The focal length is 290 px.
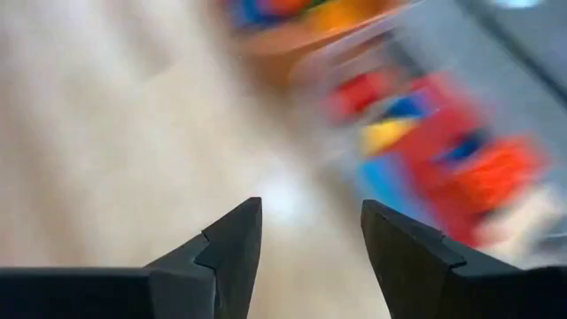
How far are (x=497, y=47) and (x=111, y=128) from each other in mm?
407

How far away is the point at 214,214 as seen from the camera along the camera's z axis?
235mm

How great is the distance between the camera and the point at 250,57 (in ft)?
0.92

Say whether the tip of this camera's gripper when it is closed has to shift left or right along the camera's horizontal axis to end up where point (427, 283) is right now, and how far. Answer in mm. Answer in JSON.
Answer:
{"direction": "right", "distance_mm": 21}

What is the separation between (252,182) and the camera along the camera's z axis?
246 mm

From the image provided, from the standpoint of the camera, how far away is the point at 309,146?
0.853 ft

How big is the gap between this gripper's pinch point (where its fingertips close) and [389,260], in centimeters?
3.4

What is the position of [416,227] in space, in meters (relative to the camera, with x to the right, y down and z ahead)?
(0.036, 0.018, 0.080)

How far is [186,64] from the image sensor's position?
0.28m

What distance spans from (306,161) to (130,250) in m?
0.16

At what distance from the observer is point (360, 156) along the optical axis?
226 millimetres

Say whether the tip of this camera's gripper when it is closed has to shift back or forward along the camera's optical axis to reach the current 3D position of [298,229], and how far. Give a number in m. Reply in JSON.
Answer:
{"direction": "forward", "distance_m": 0.127}

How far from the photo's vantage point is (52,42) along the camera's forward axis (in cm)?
27.1

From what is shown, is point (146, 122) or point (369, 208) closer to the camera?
point (369, 208)

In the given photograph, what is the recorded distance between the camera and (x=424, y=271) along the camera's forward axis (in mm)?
65

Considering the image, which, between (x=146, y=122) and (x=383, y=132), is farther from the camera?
(x=146, y=122)

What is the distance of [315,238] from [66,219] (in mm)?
198

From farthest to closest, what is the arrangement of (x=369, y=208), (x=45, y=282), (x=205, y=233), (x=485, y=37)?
(x=485, y=37), (x=369, y=208), (x=205, y=233), (x=45, y=282)

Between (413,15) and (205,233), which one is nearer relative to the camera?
(205,233)

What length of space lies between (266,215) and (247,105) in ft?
0.34

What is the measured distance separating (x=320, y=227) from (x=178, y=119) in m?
0.16

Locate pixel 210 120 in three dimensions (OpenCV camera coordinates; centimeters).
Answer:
(-6.7, -3.6, 25.9)

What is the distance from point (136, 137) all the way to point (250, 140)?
0.322ft

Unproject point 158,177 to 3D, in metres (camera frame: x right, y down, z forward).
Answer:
(-0.106, 0.014, 0.240)

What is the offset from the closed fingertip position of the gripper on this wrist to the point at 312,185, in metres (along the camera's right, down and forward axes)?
(0.012, 0.003, 0.140)

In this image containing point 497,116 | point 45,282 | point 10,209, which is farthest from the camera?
point 497,116

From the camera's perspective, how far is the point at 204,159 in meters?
0.25
